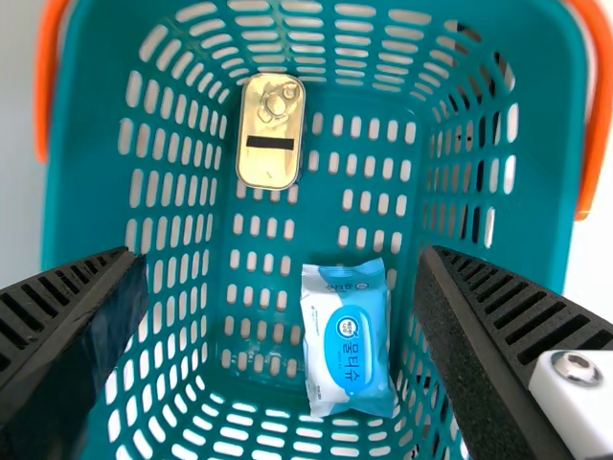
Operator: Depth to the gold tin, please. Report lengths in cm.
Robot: 33.2 cm
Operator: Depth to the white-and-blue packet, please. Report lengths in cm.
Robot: 33.4 cm
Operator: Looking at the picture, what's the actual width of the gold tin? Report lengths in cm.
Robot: 5.8 cm
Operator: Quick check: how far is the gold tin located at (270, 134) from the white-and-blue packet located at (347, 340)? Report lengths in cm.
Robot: 19.6 cm
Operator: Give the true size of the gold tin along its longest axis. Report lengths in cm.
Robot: 10.2 cm
